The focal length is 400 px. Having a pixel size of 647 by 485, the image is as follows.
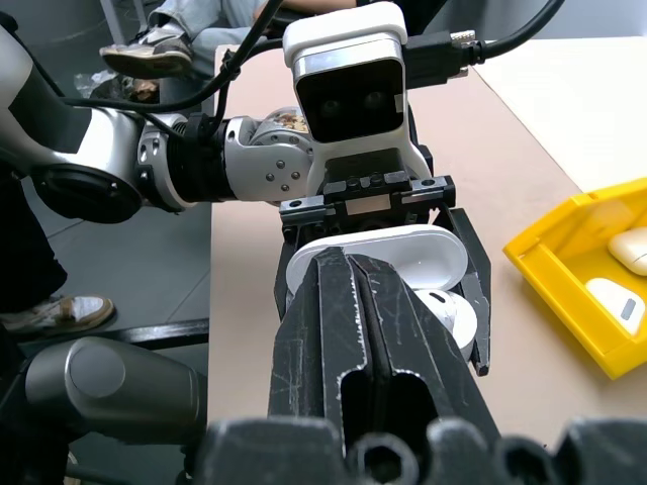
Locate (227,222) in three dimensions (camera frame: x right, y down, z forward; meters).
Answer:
(-0.082, -0.016, 0.367)

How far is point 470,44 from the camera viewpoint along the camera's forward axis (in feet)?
0.484

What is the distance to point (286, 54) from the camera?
146 millimetres

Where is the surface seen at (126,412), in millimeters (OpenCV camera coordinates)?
(-182, 165, 378)

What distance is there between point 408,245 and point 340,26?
8.1 centimetres

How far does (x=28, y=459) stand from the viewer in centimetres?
32.4

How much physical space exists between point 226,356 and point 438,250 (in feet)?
0.648

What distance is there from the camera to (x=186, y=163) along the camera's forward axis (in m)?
0.269

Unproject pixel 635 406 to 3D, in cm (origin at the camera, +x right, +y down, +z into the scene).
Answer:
(21.1, 11.0, 26.0)

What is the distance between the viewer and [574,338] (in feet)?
0.963

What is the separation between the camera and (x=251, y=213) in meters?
0.376

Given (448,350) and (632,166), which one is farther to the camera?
(632,166)

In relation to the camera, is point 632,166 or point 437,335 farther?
point 632,166

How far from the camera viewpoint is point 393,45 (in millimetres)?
134

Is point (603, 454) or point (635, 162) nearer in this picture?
point (603, 454)

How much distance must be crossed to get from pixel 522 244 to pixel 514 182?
0.478 ft

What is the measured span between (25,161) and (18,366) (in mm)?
274

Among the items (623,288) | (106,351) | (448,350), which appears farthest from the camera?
(106,351)

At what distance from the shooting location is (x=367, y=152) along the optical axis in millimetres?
177

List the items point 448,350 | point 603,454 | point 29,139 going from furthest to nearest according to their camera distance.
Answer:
point 29,139
point 448,350
point 603,454

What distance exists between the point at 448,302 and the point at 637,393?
9.63 inches

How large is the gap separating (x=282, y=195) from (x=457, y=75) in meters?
0.149

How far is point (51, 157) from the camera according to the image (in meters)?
0.245
